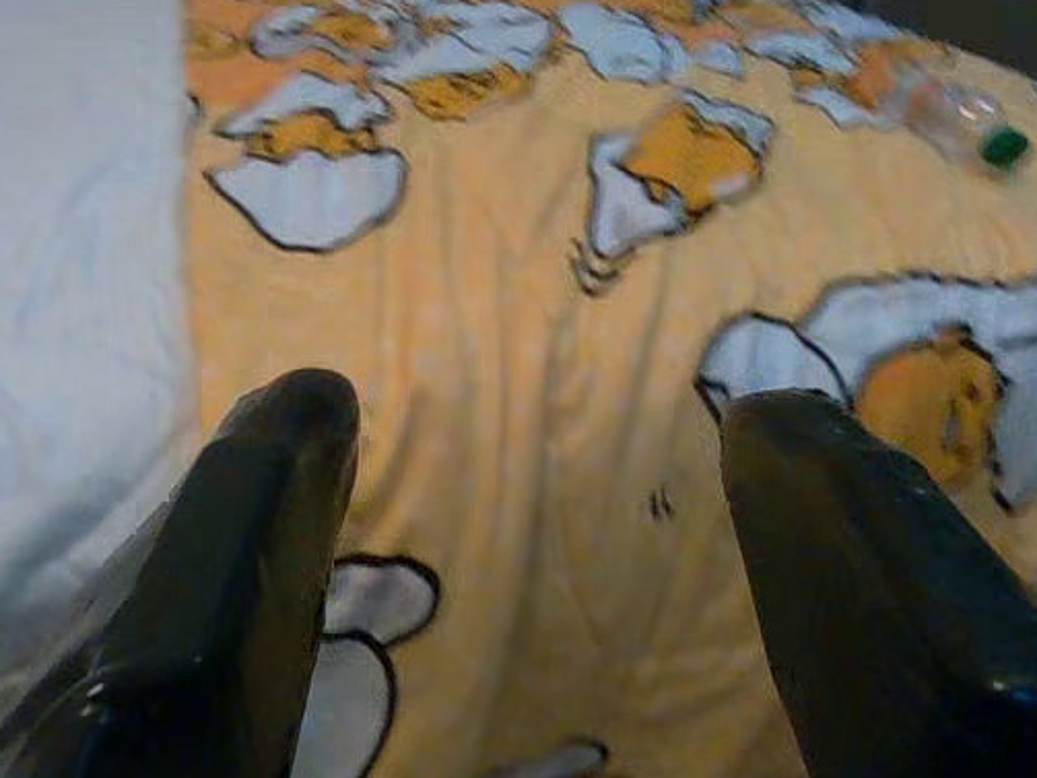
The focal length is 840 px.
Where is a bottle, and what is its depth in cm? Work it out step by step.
Location: (963, 120)
Endpoints: (894, 98), (1026, 151)
Apparent span = √((1026 − 894)² + (151 − 98)²) = 142 px
Physical span ≈ 11.7 cm
Depth = focal length × physical span ÷ apparent span = 840 × 11.7 ÷ 142 = 69.2 cm
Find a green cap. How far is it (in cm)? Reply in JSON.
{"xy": [1005, 145], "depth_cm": 62.6}
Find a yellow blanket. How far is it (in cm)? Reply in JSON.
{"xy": [570, 182], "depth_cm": 55.5}
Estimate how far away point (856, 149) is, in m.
0.66
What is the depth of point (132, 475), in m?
0.37
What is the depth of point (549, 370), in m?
0.43
